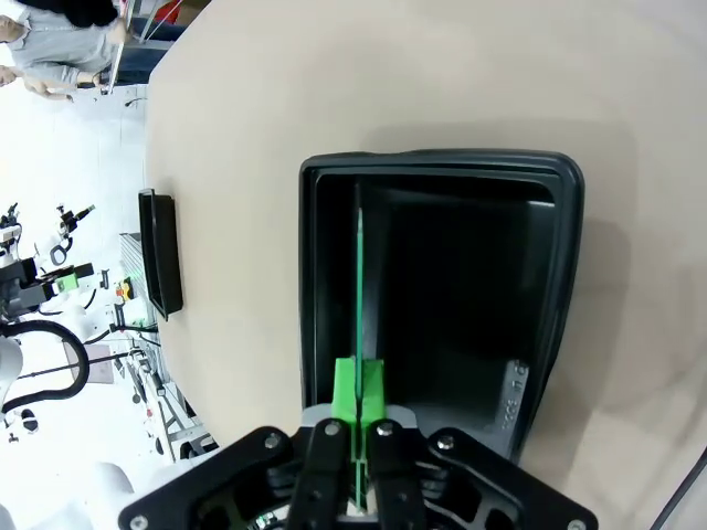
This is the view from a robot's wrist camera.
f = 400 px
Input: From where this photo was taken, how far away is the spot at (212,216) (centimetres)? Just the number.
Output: 40
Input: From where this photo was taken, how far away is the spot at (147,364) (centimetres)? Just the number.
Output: 183
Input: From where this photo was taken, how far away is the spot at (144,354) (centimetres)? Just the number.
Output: 197
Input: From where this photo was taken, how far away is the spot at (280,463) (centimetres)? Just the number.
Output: 9
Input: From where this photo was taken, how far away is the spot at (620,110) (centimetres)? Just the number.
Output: 10
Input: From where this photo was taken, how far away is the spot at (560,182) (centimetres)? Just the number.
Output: 10
